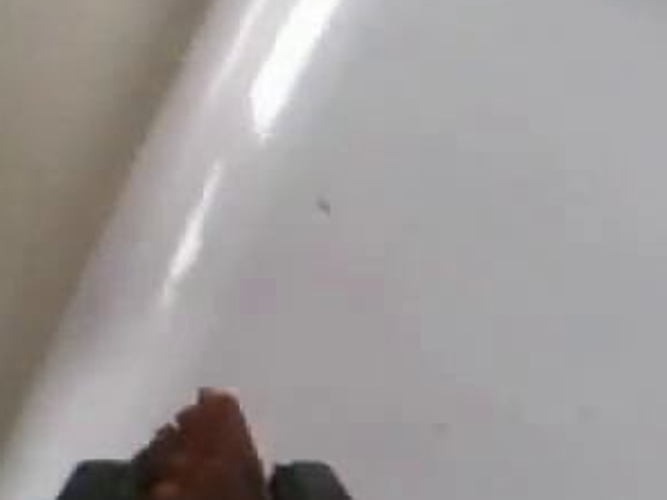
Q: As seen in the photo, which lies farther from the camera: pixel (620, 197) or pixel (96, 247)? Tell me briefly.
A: For pixel (620, 197) versus pixel (96, 247), the deeper object is pixel (96, 247).
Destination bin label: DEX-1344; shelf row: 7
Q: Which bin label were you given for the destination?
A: The destination bin label is DEX-1344.
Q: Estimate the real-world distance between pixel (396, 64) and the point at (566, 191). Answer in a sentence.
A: Between pixel (396, 64) and the point at (566, 191), the distance is 0.030 m.
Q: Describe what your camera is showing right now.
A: A reddish-brown, jagged piece sits between two dark gripper tips in front of a smooth, glossy, pale surface with a few small specks and a beige area to the left.
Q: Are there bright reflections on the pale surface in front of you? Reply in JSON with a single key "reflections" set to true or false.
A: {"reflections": true}
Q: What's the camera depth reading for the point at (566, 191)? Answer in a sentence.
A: In camera coordinates, the point at (566, 191) has a depth of 0.157 m.
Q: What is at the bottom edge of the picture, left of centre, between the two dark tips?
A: A reddish-brown, rough-edged piece
